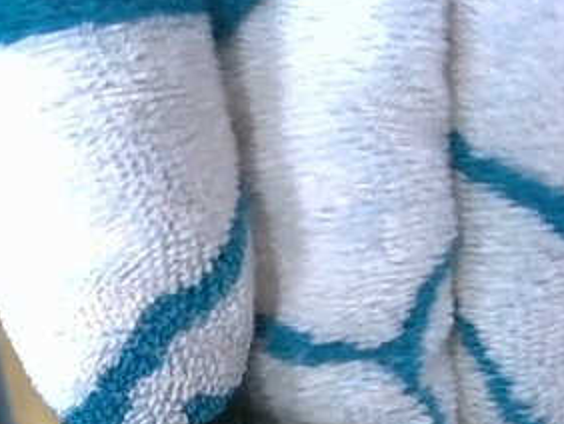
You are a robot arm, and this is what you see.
what is distance of the surface at (x=467, y=181) to the camera
120 millimetres.
Please report the distance between the lens and the towel at (x=549, y=197).
117 millimetres.
Estimate the camera's range to the surface at (x=549, y=175).
116 millimetres.
